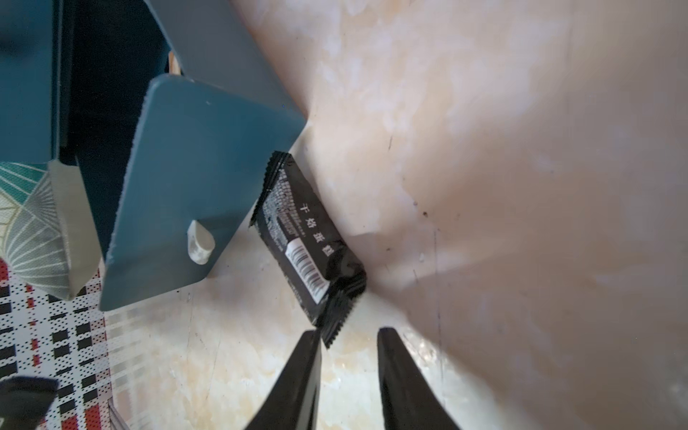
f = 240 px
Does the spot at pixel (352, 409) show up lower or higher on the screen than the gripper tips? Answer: The spot at pixel (352, 409) is lower in the photo.
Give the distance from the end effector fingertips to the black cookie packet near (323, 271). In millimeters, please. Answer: The black cookie packet is 31 mm away.
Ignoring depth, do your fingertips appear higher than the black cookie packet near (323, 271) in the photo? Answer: No.
